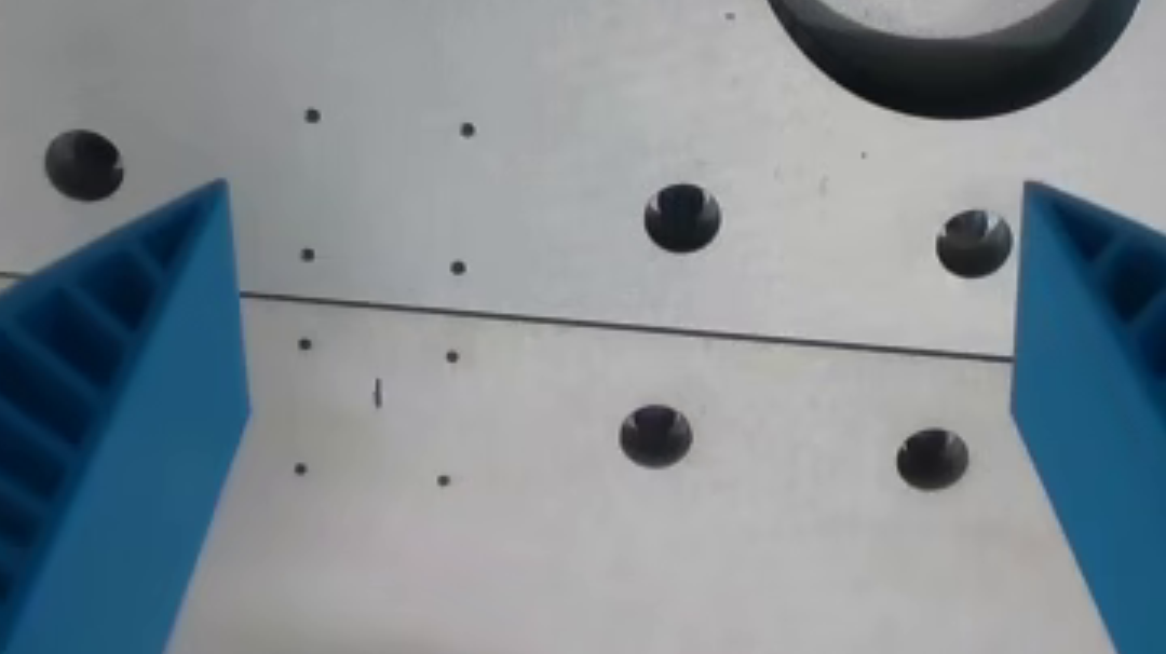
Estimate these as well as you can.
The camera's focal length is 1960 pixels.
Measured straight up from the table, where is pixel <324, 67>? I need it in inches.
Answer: About 0.0 inches
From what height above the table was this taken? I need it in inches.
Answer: About 16.4 inches
